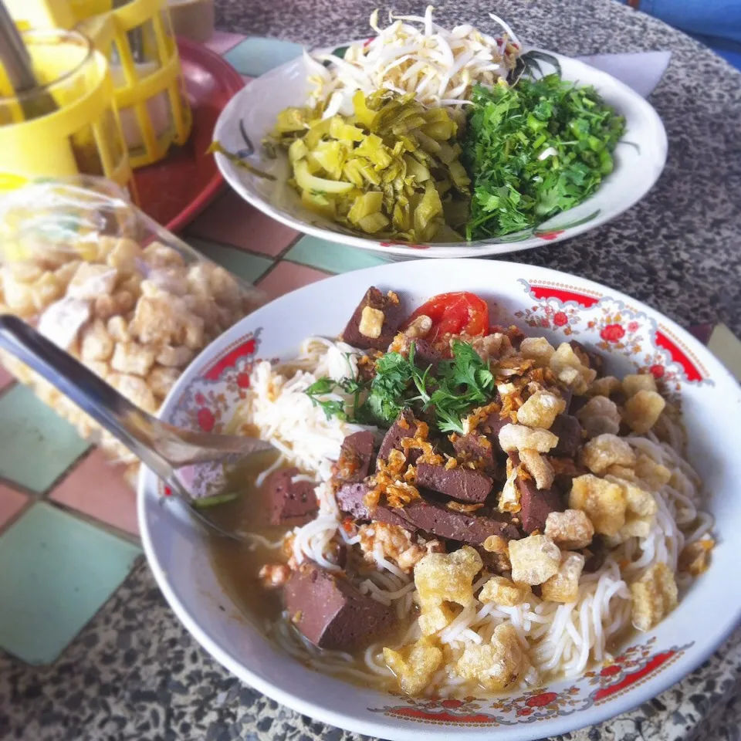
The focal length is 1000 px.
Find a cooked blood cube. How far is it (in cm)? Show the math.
Position in the image: (455, 523)
Endpoints: (394, 511), (518, 536)
Size in the image = sqrt((518 - 394)**2 + (536 - 511)**2) = 126 px
True size ~ 4.1 cm
Distance from the camera = focal length * true size / size in the image = 1000 * 4.1 / 126 = 32.5 cm
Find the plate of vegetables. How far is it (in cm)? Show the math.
Position in the image: (441, 143)
Endpoints: (215, 137), (666, 146)
Size in the image = sqrt((666 - 215)**2 + (146 - 137)**2) = 451 px
True size ~ 20.6 cm
Distance from the camera = focal length * true size / size in the image = 1000 * 20.6 / 451 = 45.7 cm
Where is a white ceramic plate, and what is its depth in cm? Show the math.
Position in the image: (566, 225)
Endpoints: (217, 160), (661, 169)
Size in the image = sqrt((661 - 217)**2 + (169 - 160)**2) = 444 px
True size ~ 20.1 cm
Distance from the camera = focal length * true size / size in the image = 1000 * 20.1 / 444 = 45.3 cm
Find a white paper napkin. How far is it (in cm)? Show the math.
Position in the image: (633, 68)
Endpoints: (576, 58), (664, 72)
Size in the image = sqrt((664 - 576)**2 + (72 - 58)**2) = 89 px
True size ~ 4.8 cm
Distance from the camera = focal length * true size / size in the image = 1000 * 4.8 / 89 = 53.9 cm
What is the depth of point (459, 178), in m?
0.452
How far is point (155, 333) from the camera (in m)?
0.382
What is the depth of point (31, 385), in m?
0.403
